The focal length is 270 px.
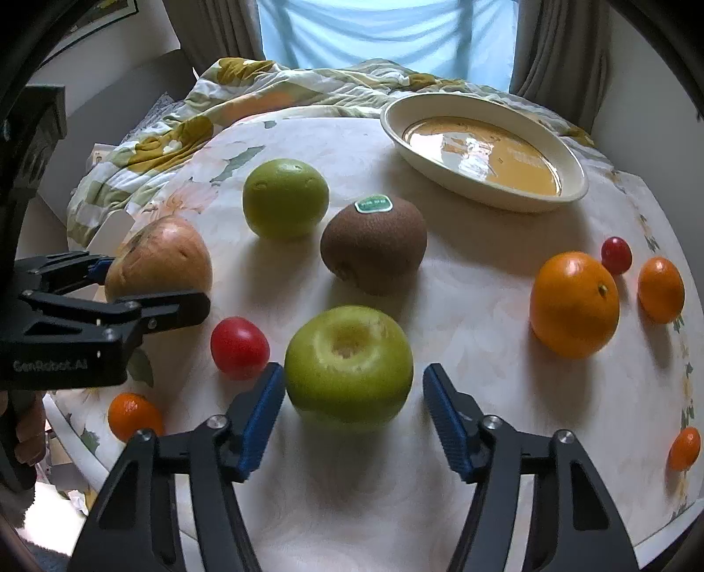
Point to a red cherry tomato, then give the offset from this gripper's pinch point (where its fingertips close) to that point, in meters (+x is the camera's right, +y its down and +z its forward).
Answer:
(240, 347), offset (-0.054, -0.015, -0.012)

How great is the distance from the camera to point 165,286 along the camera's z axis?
109mm

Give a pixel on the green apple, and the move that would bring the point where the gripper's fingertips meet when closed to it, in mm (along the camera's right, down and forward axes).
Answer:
[348,362], offset (-3, -16, -40)

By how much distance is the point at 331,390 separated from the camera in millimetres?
85

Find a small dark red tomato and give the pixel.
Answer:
[616,255]

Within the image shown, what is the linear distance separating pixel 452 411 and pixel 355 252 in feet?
0.261

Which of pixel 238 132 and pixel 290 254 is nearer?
pixel 290 254

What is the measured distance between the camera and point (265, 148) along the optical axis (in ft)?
0.801

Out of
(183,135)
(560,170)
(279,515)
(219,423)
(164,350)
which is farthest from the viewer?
(183,135)

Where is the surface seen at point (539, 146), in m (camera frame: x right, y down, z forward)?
(0.204, -0.169, 0.206)

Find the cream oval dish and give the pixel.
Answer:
[567,159]

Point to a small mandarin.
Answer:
[660, 290]

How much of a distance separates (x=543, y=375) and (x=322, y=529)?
0.139 meters

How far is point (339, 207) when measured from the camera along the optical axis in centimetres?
18.6

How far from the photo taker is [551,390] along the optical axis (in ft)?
0.371

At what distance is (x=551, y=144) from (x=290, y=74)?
0.806 meters

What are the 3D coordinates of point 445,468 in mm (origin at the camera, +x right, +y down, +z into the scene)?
(43, 78, 103)

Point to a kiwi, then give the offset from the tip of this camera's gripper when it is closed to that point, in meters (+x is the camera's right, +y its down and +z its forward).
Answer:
[374, 248], offset (0.009, -0.060, -0.008)

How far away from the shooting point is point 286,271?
163 millimetres

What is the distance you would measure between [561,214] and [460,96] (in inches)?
7.03

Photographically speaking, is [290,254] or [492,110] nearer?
[290,254]

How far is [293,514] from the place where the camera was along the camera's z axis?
0.097 m

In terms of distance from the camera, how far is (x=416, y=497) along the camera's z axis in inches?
3.85
